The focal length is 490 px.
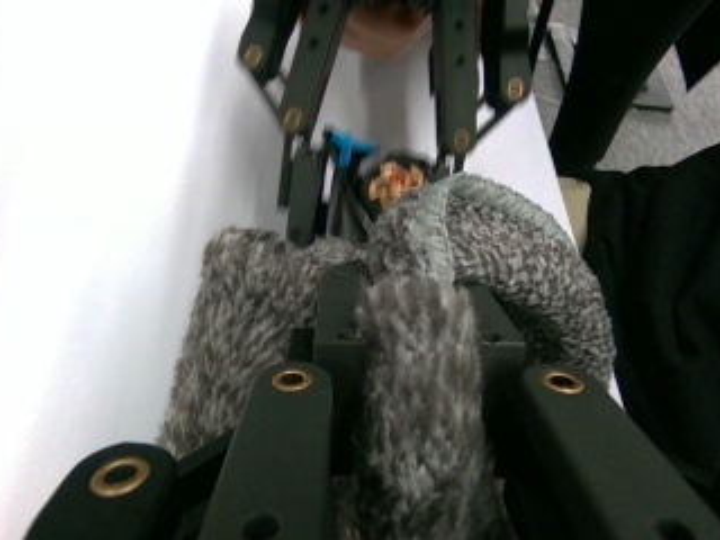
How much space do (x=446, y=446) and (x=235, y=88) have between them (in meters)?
0.221

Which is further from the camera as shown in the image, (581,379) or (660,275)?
(660,275)

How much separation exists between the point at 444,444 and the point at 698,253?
301 mm

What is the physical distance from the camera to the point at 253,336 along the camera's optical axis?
9.3 cm

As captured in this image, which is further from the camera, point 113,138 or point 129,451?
point 113,138

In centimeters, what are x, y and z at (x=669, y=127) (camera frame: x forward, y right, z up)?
(121.7, 77.0, 35.6)

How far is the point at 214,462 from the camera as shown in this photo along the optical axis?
2.67 inches

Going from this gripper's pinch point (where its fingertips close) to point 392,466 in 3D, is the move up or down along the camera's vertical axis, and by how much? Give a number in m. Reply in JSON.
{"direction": "down", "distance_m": 0.021}

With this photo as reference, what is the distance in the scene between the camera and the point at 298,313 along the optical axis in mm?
93

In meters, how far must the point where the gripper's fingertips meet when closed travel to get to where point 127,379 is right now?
0.112

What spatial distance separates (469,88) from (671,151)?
4.169 feet

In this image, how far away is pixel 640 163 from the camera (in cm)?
114.8

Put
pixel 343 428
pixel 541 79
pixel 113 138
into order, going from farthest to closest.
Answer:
pixel 541 79 → pixel 113 138 → pixel 343 428

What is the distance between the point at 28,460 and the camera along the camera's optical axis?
154 mm

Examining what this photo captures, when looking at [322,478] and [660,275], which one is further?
[660,275]

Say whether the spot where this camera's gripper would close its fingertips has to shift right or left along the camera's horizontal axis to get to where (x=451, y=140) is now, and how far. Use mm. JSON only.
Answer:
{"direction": "right", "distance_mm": 20}

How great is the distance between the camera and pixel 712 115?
1.253 m

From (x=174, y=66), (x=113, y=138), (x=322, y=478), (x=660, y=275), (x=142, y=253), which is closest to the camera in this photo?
(x=322, y=478)

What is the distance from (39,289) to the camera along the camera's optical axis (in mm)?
181

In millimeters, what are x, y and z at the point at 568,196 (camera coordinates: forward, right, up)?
(365, 155, 55)

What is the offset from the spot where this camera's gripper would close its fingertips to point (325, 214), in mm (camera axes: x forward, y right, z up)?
(47, -20, 25)

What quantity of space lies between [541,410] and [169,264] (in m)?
0.162

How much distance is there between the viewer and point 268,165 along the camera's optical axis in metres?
0.221

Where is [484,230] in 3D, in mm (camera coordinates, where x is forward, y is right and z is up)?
(94, 24, 8)

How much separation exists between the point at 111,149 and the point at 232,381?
0.548ft

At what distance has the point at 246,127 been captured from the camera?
229 millimetres
